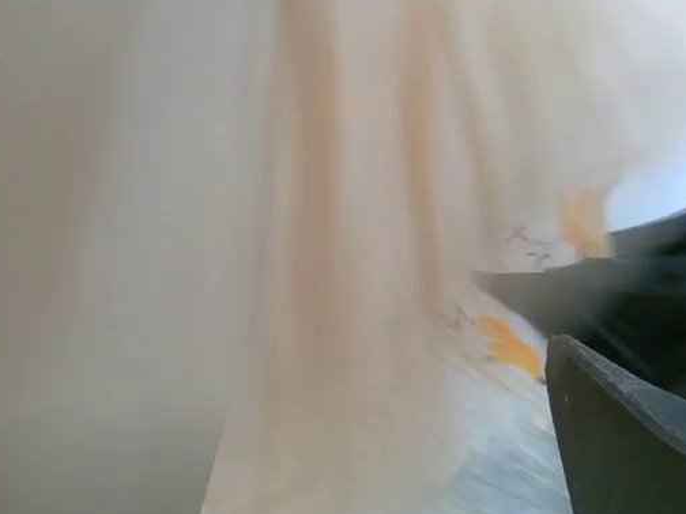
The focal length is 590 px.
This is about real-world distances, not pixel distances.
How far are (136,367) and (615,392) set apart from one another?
8.49 inches

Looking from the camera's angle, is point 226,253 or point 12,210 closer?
point 12,210

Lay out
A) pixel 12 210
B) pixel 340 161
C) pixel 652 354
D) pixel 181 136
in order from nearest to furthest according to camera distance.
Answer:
pixel 652 354
pixel 12 210
pixel 181 136
pixel 340 161

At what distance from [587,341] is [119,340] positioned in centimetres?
19.9

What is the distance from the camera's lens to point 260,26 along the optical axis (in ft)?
1.02

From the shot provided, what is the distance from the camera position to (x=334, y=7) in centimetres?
33.6

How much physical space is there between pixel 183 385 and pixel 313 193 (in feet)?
0.67

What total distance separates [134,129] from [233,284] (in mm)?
82

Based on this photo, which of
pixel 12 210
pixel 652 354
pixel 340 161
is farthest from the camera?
pixel 340 161

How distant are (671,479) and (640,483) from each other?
1.1 centimetres

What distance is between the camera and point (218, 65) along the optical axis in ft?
0.97

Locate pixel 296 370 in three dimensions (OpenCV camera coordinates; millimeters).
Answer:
(-22, 56, 294)

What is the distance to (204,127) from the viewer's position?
0.949 feet

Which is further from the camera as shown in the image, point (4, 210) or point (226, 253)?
point (226, 253)

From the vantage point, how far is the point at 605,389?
99 mm

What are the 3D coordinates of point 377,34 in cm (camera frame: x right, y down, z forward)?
(2.1, -13.0, 34.8)

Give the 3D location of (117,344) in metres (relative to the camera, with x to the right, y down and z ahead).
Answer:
(-0.095, 0.038, 0.260)

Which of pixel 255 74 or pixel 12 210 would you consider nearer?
pixel 12 210

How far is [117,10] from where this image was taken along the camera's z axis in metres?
0.28

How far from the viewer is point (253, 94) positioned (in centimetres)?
30.4

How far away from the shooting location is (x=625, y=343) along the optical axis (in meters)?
0.23

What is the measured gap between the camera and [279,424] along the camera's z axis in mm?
286

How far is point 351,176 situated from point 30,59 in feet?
0.50
